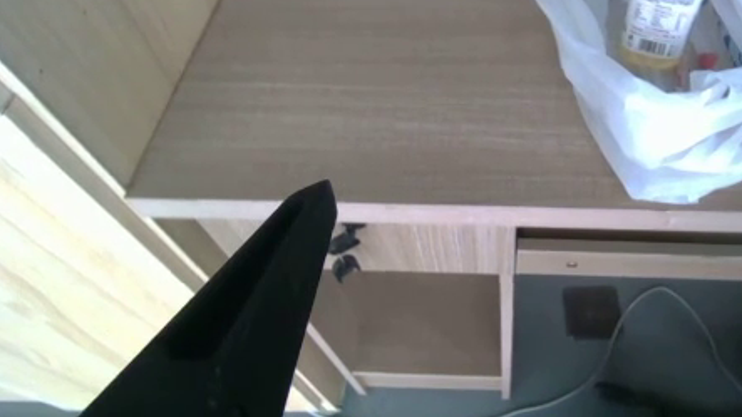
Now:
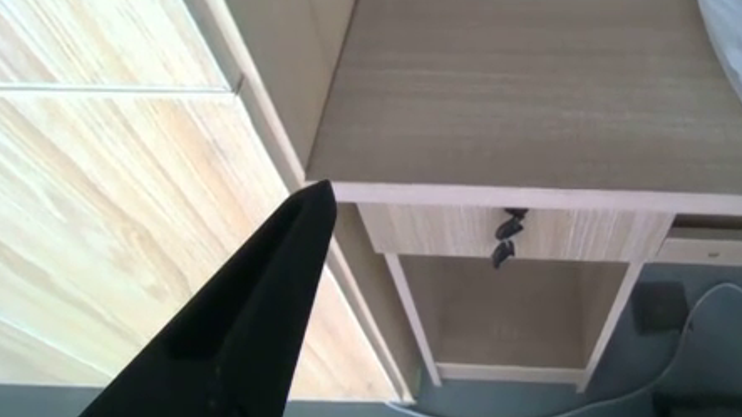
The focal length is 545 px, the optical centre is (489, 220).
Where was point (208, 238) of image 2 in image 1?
[44, 254]
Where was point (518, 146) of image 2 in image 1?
[345, 160]
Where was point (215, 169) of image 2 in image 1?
[21, 188]
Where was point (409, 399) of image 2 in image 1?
[331, 408]
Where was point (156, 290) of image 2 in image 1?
[17, 306]
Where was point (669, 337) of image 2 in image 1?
[599, 341]
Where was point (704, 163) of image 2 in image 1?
[533, 175]
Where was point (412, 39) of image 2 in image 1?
[261, 50]
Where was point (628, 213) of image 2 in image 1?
[468, 226]
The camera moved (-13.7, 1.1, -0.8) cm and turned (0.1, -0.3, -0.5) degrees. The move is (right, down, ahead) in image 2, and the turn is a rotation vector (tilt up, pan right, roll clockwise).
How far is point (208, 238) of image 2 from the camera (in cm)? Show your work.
In image 1: (44, 254)
Lens distortion: small
With the camera's turn undone = (44, 254) rotated by (-0.1, 0.3, 0.5) degrees = (48, 251)
Parallax in x = 48 - 208 = -160 px
Pixels from centre = 48 - 489 = -441 px
Depth = (focal length · move right - pixels from centre · move ahead) / parallax = (545 · (-13.7) - (-441) · (-0.8)) / (-160) = (-7466.5 - 352.8) / (-160) = -7819.3 / (-160) = 48.9 cm
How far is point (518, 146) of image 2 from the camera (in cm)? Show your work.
In image 1: (345, 160)
Lens distortion: small
With the camera's turn undone = (345, 160) rotated by (-0.1, 0.3, 0.5) degrees = (349, 160)
Parallax in x = 349 - 518 = -169 px
Pixels from centre = 349 - 489 = -140 px
Depth = (focal length · move right - pixels from centre · move ahead) / parallax = (545 · (-13.7) - (-140) · (-0.8)) / (-169) = (-7466.5 - 112) / (-169) = -7578.5 / (-169) = 44.8 cm
